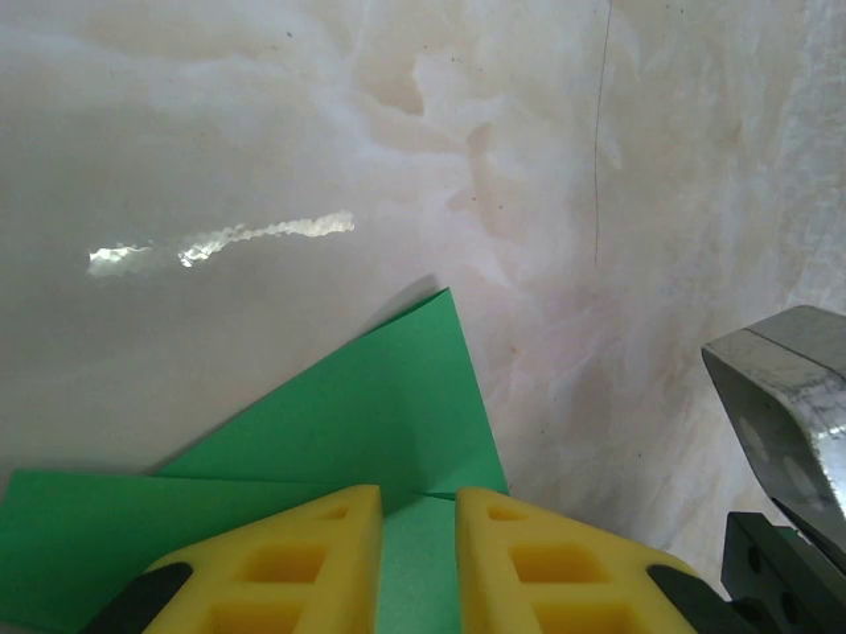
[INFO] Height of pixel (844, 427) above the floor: 0.059 m
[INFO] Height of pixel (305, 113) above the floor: 0.000 m
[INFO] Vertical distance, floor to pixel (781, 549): 0.045 m
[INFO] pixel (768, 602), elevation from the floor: 0.045 m
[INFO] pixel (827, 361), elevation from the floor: 0.055 m
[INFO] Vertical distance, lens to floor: 0.071 m
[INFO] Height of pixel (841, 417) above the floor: 0.058 m
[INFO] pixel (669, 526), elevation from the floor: 0.000 m
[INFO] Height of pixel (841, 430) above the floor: 0.058 m
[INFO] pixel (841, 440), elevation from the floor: 0.058 m
